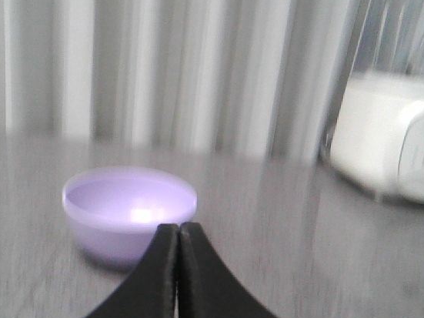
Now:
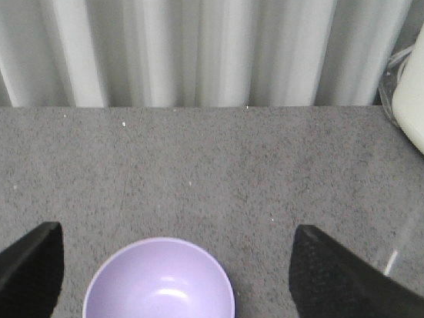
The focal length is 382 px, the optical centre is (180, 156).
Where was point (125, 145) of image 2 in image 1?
[104, 157]
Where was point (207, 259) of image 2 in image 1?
[177, 183]
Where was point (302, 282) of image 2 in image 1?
on the gripper
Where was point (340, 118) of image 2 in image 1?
[289, 165]
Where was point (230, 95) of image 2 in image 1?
[199, 141]
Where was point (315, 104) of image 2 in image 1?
[269, 160]
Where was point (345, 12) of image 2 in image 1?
[290, 86]
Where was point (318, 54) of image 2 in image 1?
[270, 112]
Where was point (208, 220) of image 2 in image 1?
hidden
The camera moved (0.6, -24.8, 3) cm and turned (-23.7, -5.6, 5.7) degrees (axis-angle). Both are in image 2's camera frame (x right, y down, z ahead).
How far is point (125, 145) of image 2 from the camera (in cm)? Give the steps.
Same point in image 1: (104, 157)
Lens distortion: small
With the camera's turn undone = (104, 157) rotated by (23.7, 5.6, -5.7) degrees = (130, -2)
Parallax in y = -2 − 145 = -147 px
Pixels from centre = -2 − 156 = -158 px
Depth = (focal length × move down − pixels from centre × move ahead) ÷ parallax = (382 × (-24.8) − (-158) × 3) ÷ (-147) = (-9473.6 − (-474)) ÷ (-147) = -8999.6 ÷ (-147) = 61.2 cm
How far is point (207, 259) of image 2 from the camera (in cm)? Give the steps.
Same point in image 1: (177, 183)
Lens distortion: small
With the camera's turn undone = (177, 183) rotated by (23.7, 5.6, -5.7) degrees = (210, 18)
Parallax in y = 18 − 259 = -241 px
Pixels from centre = 18 − 156 = -138 px
Depth = (focal length × move down − pixels from centre × move ahead) ÷ parallax = (382 × (-24.8) − (-138) × 3) ÷ (-241) = (-9473.6 − (-414)) ÷ (-241) = -9059.6 ÷ (-241) = 37.6 cm
